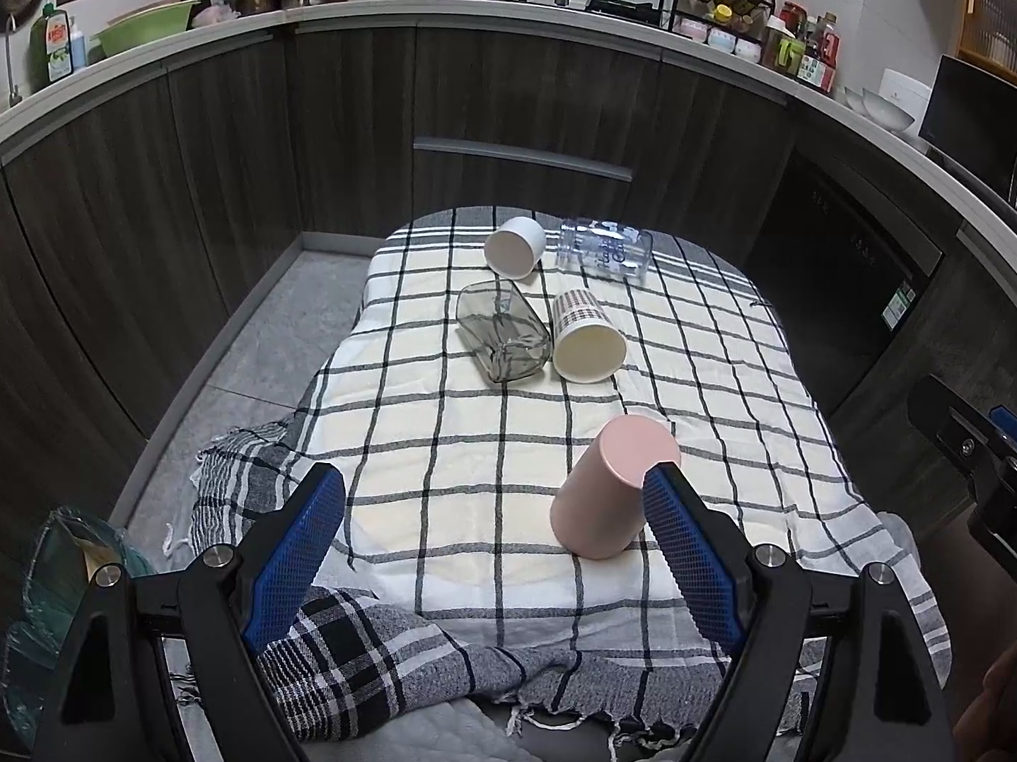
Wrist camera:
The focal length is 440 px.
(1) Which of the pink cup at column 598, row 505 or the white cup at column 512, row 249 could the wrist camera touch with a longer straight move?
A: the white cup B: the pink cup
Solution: A
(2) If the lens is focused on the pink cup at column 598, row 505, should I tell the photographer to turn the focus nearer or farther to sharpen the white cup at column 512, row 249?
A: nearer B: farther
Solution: B
